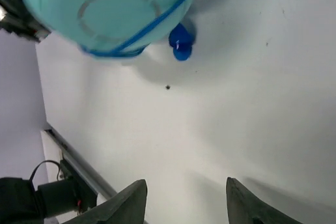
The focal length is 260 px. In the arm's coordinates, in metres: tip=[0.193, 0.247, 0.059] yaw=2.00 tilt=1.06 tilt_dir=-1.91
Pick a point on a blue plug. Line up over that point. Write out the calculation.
Blue plug: at (180, 42)
Going straight down, the gripper lands at: (227, 173)
Offset right in the picture ≈ -0.031 m
Offset up in the picture ≈ 0.084 m
Picture right, in the arm's axes = (cos(yaw), sin(yaw)) = (cos(2.00), sin(2.00)) = (-0.416, 0.909)
Picture up, in the arm's axes = (-sin(yaw), cos(yaw)) = (-0.909, -0.416)
Move = offset right × picture right + offset up × picture up = -0.031 × (-0.416, 0.909) + 0.084 × (-0.909, -0.416) = (-0.063, -0.063) m
Goal = tip + move = (0.193, 0.247) + (-0.063, -0.063) = (0.130, 0.184) m
Length of the move = √((-0.063)² + (-0.063)²) = 0.089 m
Lined up before the move (within 0.02 m)? 0.089 ≥ 0.02, so no
